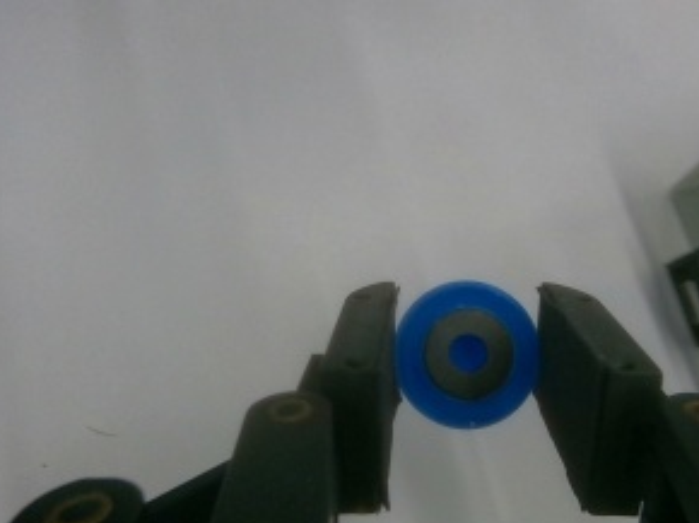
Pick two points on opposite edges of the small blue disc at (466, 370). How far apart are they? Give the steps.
Actual size ≈ 2.4 cm
Endpoints: (466, 283), (466, 427)
Size in pixels = 427 - 283 = 144 px
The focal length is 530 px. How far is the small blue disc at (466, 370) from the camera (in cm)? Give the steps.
Depth = focal length * actual size / size in pixels = 530 * 2.4 / 144 = 8.8 cm
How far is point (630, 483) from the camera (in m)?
0.072
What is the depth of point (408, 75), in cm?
17.4
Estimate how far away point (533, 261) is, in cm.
16.1
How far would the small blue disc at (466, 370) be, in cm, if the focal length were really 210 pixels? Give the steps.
Depth = focal length * actual size / size in pixels = 210 * 2.4 / 144 = 3.5 cm
